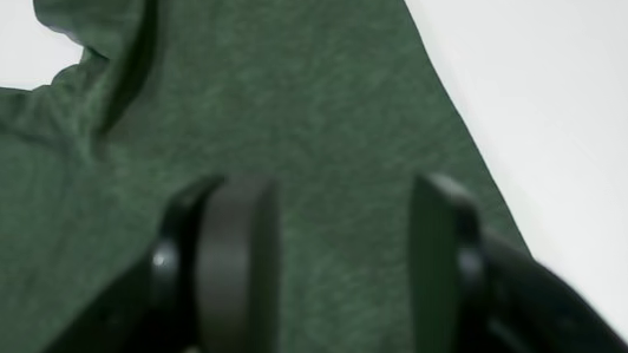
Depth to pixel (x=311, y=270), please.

Approximately 23.0 centimeters.

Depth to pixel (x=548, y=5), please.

Approximately 24.9 centimeters.

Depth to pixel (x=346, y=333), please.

Approximately 21.6 centimeters.

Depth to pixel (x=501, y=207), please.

Approximately 22.0 centimeters.

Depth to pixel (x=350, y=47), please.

Approximately 26.8 centimeters.

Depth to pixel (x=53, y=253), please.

Approximately 29.0 centimeters.

